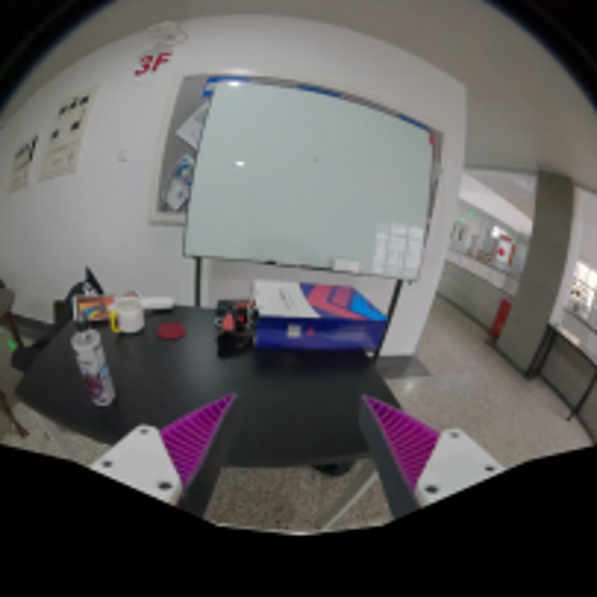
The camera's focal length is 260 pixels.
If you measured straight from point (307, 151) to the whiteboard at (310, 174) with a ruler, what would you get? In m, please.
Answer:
0.118
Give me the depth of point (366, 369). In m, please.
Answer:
0.707
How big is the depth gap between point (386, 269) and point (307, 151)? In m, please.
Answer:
0.219
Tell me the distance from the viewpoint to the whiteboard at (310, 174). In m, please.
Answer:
1.074
